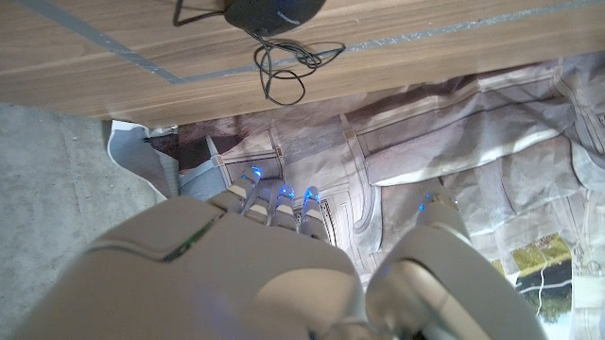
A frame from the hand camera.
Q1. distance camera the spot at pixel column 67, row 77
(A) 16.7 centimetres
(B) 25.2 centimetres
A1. B

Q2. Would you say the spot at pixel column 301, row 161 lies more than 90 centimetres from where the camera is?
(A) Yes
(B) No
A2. B

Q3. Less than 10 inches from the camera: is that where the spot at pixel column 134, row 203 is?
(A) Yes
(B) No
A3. B

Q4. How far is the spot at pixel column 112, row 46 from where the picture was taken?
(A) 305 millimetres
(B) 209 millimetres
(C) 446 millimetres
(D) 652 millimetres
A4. B

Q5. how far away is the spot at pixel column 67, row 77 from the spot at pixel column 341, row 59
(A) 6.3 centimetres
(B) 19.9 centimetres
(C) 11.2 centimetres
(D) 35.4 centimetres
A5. D

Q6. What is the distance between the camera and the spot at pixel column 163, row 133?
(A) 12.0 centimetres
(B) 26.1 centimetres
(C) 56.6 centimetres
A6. C

